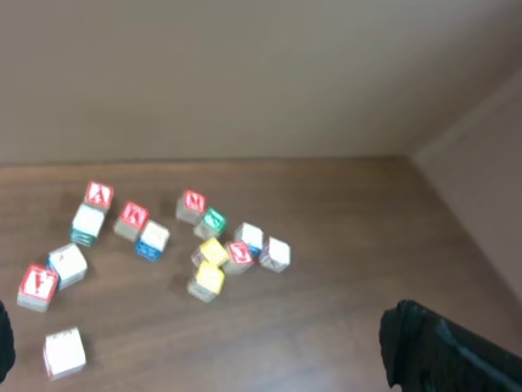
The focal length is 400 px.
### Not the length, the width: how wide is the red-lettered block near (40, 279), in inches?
1.2 inches

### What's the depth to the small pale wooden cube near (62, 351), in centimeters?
36.1 centimeters

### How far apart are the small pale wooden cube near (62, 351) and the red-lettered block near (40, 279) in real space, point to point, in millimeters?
74 millimeters

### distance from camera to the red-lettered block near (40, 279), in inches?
15.5 inches

